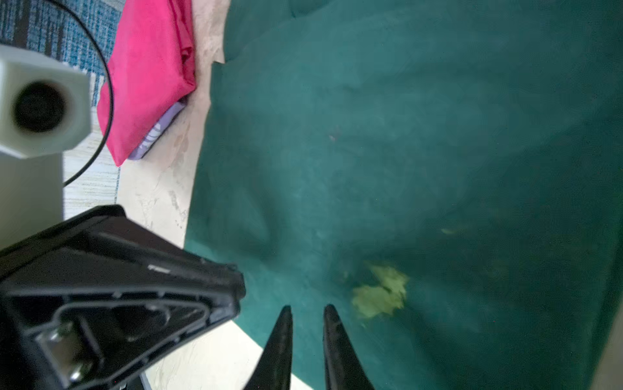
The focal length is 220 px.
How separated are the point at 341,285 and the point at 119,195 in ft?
1.884

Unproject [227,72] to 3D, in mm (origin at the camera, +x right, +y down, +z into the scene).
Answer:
(-71, -99, 191)

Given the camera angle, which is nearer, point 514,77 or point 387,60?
point 514,77

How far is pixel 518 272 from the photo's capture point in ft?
0.256

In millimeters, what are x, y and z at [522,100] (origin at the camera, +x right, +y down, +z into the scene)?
(74, -30, 75)

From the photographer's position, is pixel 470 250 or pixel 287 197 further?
pixel 287 197

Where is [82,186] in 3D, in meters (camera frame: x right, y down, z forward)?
(-0.529, -0.016, 0.508)

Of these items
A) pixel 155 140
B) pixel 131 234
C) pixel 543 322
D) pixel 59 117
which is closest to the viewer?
pixel 543 322

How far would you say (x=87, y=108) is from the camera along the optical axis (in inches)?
3.99

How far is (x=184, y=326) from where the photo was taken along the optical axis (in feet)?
0.345

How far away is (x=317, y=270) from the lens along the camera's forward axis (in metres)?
0.123

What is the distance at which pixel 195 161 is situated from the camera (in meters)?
0.260

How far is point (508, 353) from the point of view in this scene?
80 mm

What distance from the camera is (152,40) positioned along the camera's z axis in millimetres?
278

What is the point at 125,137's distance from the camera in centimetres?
31.8

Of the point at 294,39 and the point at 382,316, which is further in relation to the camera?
the point at 294,39

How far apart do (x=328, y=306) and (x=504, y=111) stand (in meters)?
0.093

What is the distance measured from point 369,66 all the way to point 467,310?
107 millimetres

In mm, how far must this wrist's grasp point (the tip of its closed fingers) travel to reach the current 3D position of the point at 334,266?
31

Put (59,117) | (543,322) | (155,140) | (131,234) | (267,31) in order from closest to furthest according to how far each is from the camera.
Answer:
(543,322)
(59,117)
(131,234)
(267,31)
(155,140)

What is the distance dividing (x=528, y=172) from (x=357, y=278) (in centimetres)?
7.9

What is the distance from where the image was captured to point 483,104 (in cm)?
8.1

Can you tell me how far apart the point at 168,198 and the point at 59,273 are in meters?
0.239

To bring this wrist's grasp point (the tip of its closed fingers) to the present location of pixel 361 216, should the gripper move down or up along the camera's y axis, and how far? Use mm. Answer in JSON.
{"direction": "up", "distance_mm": 40}

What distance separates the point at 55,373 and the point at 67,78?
0.115 metres

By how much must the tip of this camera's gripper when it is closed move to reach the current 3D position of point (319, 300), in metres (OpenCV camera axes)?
(0.007, 0.007, 0.031)

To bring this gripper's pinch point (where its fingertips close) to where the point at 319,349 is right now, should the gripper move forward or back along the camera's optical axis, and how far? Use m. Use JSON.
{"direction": "forward", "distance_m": 0.034}
